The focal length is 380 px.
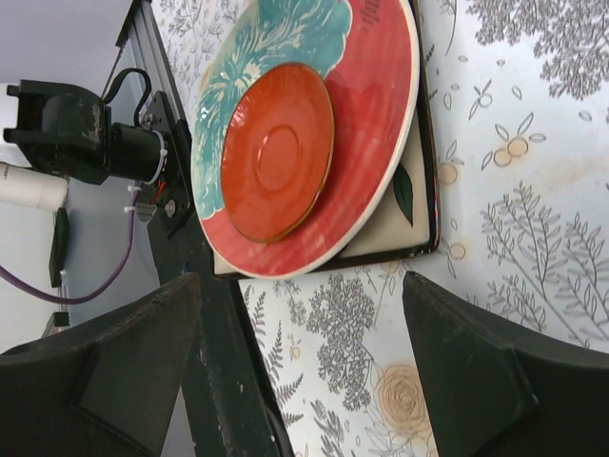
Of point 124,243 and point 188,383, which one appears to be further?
point 124,243

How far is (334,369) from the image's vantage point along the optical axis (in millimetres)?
248

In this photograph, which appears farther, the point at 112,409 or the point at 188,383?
the point at 188,383

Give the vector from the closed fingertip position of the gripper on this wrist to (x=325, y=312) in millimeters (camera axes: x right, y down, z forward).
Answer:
(16, 36, 108)

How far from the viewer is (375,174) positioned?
0.196 m

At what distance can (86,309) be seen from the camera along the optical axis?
64.3cm

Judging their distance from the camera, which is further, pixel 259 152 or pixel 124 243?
pixel 124 243

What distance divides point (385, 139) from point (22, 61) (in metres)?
0.672

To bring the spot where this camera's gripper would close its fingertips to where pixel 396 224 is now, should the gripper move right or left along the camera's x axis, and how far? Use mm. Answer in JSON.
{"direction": "right", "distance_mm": 52}

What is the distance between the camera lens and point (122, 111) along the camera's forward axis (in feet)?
1.972

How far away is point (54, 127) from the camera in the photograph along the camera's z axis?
34.3cm

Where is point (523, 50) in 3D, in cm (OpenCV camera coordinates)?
(10.8, -9.0, 18.2)

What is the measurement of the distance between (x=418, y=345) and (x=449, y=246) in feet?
0.285

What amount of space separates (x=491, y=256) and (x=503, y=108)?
7.5 cm

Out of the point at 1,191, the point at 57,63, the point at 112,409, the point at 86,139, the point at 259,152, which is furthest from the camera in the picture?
the point at 1,191

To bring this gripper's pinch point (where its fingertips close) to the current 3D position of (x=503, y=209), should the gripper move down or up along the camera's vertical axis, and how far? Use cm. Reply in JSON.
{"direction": "up", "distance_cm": 3.0}

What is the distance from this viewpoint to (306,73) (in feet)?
0.769

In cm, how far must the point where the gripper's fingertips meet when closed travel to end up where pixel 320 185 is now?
8.3

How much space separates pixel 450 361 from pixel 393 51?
0.535ft

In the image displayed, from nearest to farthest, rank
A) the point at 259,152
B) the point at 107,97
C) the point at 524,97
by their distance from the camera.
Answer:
the point at 524,97 < the point at 259,152 < the point at 107,97

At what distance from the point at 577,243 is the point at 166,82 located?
490 mm

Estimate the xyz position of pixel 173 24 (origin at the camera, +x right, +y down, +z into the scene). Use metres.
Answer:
(-0.172, -0.273, 0.486)

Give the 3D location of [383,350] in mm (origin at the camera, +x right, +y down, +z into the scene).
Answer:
(47, 71, 223)

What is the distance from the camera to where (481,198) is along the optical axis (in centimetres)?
19.1

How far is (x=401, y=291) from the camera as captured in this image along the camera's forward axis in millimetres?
218

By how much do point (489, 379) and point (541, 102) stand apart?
15.2cm

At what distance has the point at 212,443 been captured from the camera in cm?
33.8
